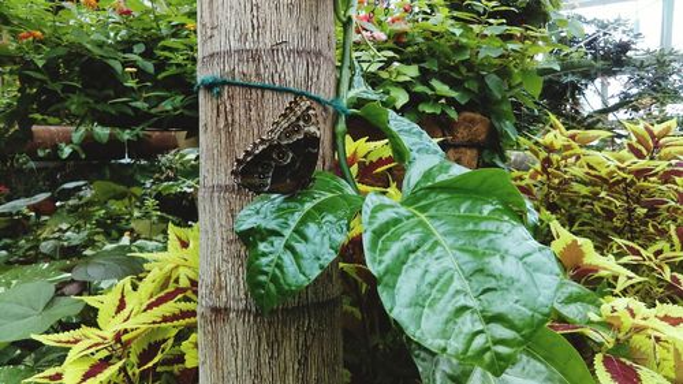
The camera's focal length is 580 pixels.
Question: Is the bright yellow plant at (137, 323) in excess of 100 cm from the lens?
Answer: No.

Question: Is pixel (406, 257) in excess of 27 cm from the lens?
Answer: Yes.

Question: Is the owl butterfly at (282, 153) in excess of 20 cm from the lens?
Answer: Yes.

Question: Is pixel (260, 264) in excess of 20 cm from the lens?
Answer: Yes.

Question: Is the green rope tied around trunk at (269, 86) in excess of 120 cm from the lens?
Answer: No.

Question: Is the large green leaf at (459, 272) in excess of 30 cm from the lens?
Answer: Yes.

